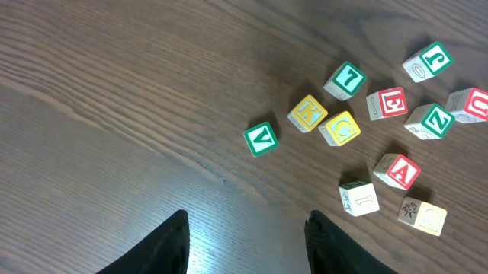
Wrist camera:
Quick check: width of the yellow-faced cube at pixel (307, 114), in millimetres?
34 mm.
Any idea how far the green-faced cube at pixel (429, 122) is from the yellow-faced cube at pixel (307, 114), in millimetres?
136 mm.
